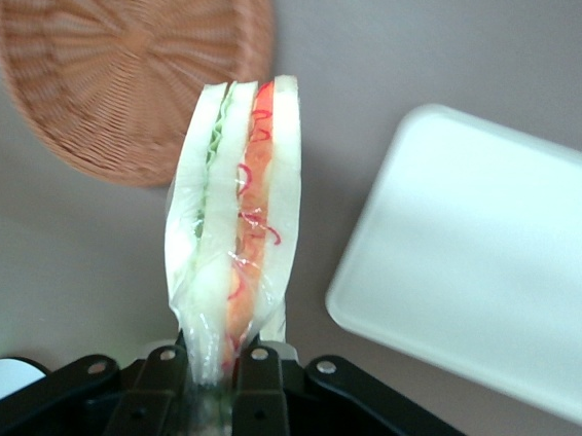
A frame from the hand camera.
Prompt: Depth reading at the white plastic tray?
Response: around 16.7 in

